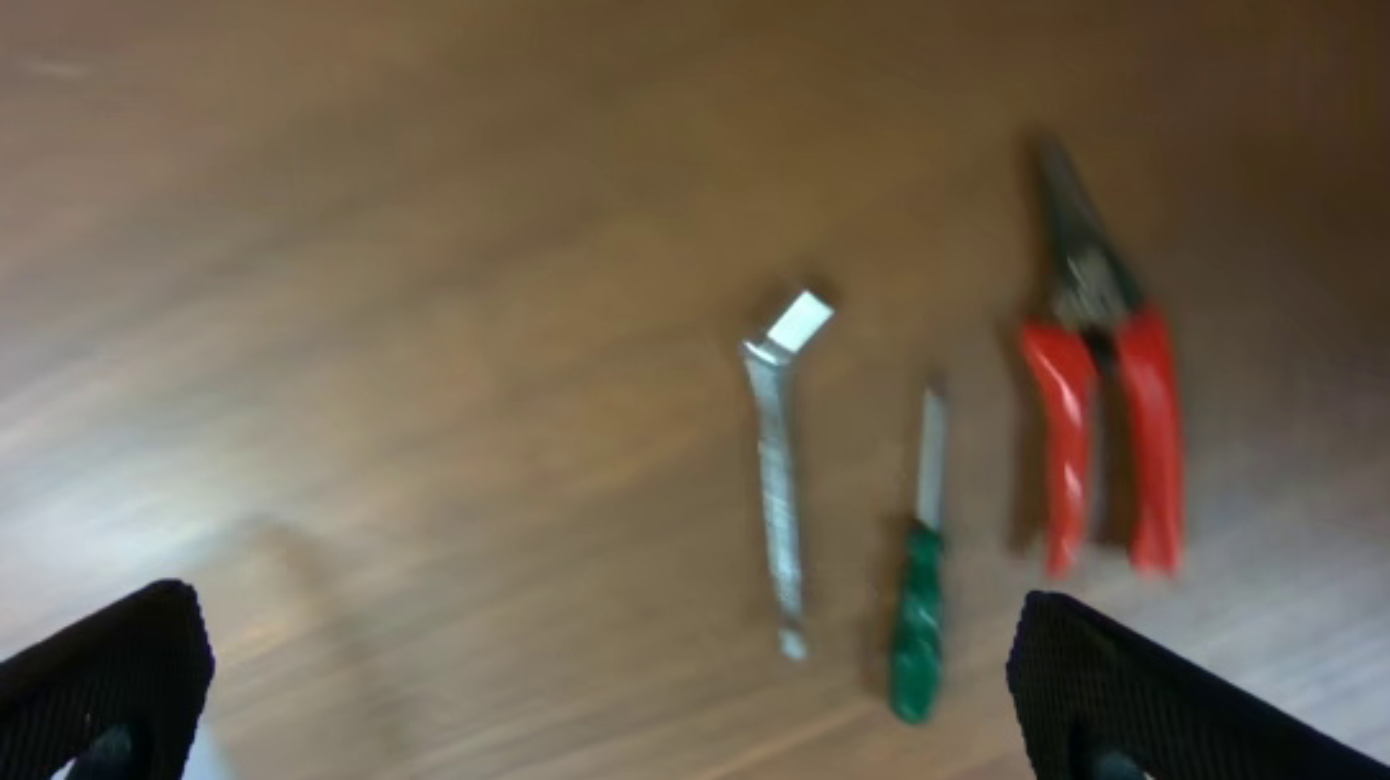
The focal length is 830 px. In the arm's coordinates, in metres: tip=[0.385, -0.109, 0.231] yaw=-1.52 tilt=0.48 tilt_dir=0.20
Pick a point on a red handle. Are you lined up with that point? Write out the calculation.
Red handle: pixel (1055, 349)
Going straight down, the gripper lands at: (656, 438)
Offset right in the picture ≈ 0.152 m
Offset up in the picture ≈ 0.037 m
Picture right, in the arm's axes = (cos(yaw), sin(yaw)) = (cos(-1.52), sin(-1.52)) = (0.051, -0.999)
Picture up, in the arm's axes = (-sin(yaw), cos(yaw)) = (0.999, 0.051)
Move = offset right · picture right + offset up · picture up = 0.152 · (0.051, -0.999) + 0.037 · (0.999, 0.051) = (0.045, -0.150) m
New position = tip + move = (0.385, -0.109) + (0.045, -0.150) = (0.430, -0.259) m
Distance to move = √(0.045² + (-0.150)²) = 0.157 m
Lined up (within 0.02 m)? 0.157 ≥ 0.02, so no
